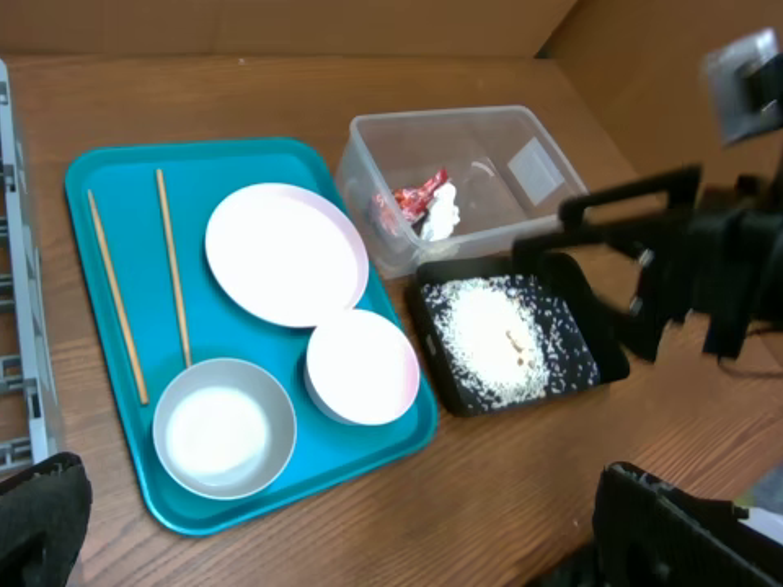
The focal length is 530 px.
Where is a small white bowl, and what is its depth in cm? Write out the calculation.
Location: (362, 361)
Opposite edges: (362, 310), (362, 424)
Size in the image = 424 − 310 = 114 px
Actual size ≈ 11.5 cm
Depth = focal length × actual size / size in the image = 530 × 11.5 / 114 = 53.5 cm
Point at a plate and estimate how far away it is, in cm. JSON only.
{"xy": [286, 253], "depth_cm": 60.0}
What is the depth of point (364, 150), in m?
0.60
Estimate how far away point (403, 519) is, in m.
0.51
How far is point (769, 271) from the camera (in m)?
0.23
